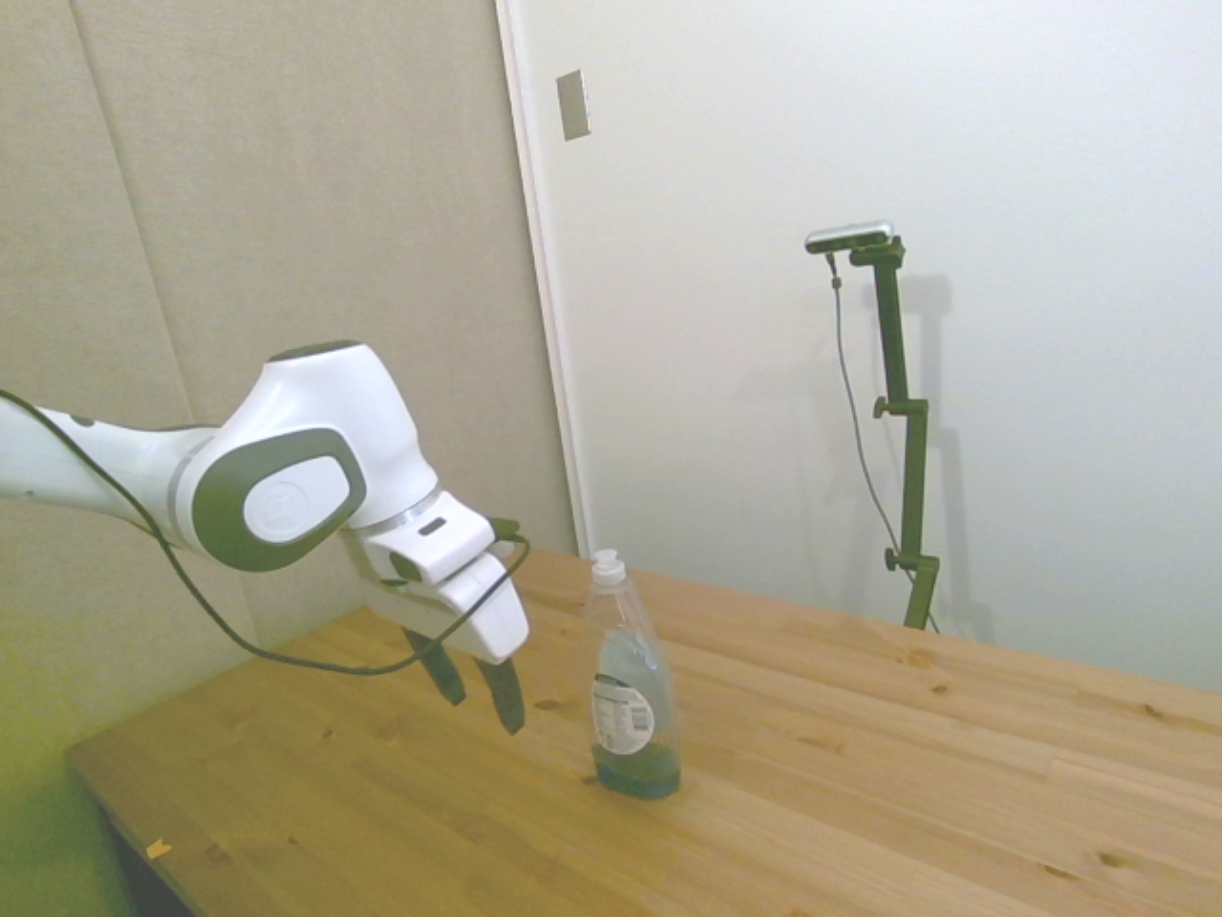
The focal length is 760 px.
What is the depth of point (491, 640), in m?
0.553
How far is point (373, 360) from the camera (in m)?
0.550
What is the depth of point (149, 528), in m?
0.545
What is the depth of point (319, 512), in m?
0.502
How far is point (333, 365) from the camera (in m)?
0.525
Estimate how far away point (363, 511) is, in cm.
55.2
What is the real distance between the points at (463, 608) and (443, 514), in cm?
7.6
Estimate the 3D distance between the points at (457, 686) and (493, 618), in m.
0.182
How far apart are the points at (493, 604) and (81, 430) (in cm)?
30.2
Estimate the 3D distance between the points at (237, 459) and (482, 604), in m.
0.191
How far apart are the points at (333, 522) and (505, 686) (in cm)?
20.6
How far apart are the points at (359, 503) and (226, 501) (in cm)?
8.7
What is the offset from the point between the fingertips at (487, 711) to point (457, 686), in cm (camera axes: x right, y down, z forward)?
-3.2, -1.5, 2.4
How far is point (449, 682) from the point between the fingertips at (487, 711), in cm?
4.7
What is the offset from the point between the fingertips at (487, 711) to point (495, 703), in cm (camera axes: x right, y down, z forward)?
1.5, -2.4, -5.2
